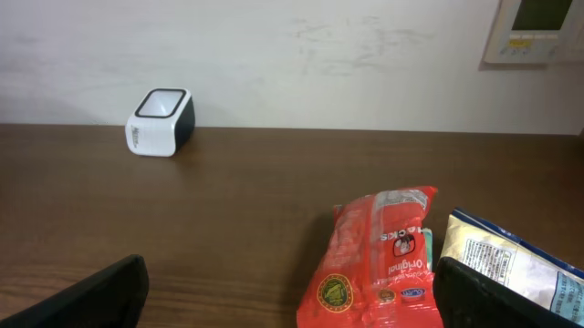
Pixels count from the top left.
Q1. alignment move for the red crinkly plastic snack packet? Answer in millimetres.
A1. right 55 mm, then down 92 mm

